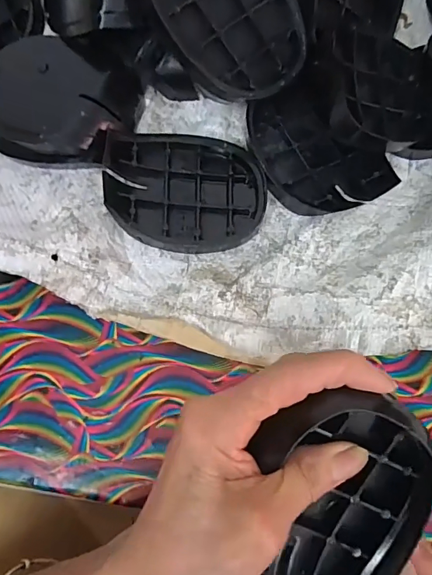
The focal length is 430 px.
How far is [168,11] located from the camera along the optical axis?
271 millimetres

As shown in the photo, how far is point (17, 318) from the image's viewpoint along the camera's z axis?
0.329 metres

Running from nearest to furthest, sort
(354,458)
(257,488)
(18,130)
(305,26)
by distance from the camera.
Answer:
(257,488) → (354,458) → (305,26) → (18,130)

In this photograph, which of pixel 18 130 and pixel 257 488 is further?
pixel 18 130

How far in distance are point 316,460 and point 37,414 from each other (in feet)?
0.690

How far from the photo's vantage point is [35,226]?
332mm

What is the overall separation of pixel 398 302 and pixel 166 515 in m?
0.212

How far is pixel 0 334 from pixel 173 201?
0.547 ft

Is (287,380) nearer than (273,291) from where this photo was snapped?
Yes

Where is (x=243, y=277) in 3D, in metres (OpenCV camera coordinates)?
(0.021, -0.008, 0.318)

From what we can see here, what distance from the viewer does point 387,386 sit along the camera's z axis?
18.4cm

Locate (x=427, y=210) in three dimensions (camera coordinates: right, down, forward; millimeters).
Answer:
(160, -58, 324)

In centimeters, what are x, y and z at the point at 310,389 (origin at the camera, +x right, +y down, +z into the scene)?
(3.9, 4.2, 17.8)

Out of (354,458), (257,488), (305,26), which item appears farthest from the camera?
(305,26)

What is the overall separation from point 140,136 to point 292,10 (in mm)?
143

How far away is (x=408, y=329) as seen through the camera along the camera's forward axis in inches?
11.76

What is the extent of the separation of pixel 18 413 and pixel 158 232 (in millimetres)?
168

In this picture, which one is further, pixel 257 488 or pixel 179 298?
pixel 179 298

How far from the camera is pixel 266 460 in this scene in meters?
0.185

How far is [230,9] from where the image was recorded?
291 mm

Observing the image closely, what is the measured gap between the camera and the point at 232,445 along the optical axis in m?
0.170

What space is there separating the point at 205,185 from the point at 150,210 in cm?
4.9

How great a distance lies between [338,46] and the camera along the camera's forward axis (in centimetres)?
31.2
